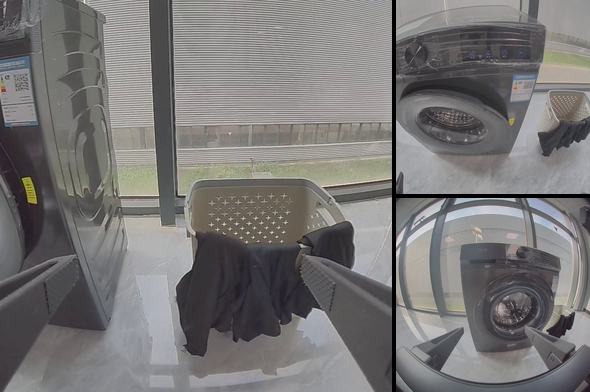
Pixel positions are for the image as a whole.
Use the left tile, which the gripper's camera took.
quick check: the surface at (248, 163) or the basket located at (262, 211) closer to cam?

basket located at (262, 211)

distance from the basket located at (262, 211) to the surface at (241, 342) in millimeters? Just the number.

378

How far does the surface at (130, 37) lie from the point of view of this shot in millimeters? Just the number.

766

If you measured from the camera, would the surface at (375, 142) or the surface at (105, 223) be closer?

surface at (105, 223)

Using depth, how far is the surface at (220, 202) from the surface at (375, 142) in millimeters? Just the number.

1006

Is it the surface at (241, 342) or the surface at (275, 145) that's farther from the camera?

surface at (275, 145)

